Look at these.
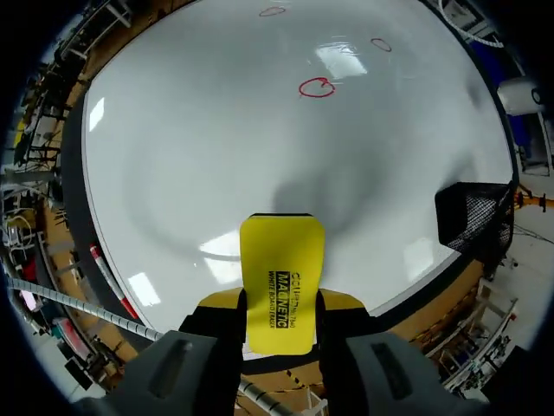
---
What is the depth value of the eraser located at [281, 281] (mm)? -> 95
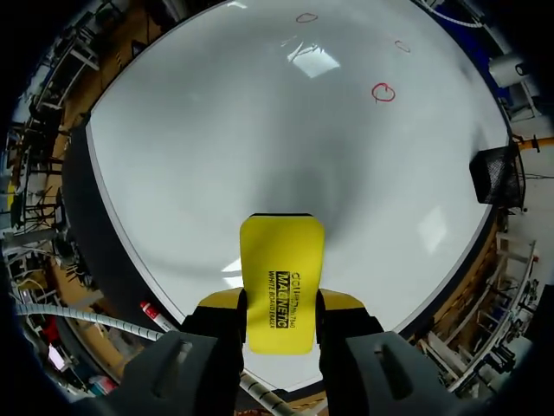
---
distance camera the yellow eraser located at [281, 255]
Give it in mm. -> 91
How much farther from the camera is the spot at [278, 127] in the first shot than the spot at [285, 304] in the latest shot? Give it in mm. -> 65
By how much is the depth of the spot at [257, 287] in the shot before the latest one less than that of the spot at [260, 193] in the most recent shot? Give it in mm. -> 67
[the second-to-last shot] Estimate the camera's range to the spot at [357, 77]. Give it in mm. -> 150
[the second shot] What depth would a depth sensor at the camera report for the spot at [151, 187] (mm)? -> 161
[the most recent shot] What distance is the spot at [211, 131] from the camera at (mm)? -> 158
